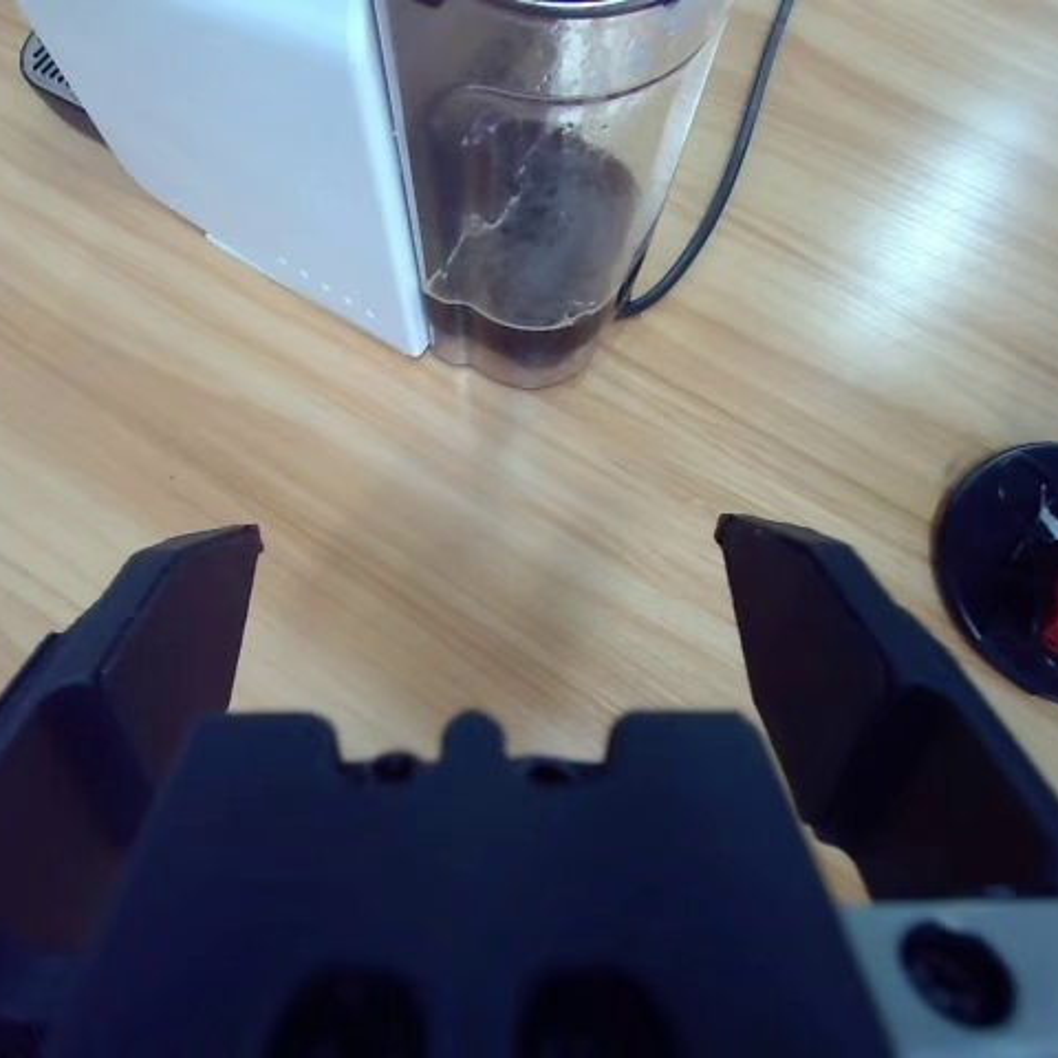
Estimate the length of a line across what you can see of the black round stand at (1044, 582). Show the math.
Actual size ~ 10.4 cm
Endpoints: (1044, 444), (1044, 695)
Size in pixels = 695 - 444 = 251 px
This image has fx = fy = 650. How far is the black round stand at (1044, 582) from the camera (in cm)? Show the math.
Depth = focal length * actual size / size in pixels = 650 * 10.4 / 251 = 26.9 cm
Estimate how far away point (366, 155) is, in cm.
18.8
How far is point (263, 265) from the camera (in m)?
0.30
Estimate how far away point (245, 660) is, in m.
0.27
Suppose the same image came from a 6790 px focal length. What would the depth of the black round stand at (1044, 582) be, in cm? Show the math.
Depth = focal length * actual size / size in pixels = 6790 * 10.4 / 251 = 281.3 cm
